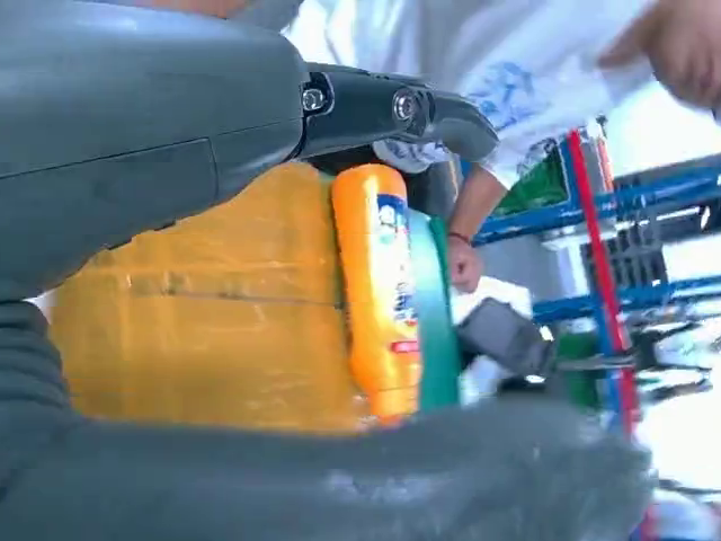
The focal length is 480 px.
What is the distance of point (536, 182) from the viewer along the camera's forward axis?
7.441 feet

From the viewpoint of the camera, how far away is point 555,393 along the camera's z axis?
0.848 m

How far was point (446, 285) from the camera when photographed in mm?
743

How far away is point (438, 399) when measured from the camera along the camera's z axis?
65.3 centimetres

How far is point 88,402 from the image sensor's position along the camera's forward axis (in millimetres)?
272

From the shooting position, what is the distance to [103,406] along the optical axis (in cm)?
27.8

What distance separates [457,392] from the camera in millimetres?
708

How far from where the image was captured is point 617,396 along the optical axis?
6.358 feet
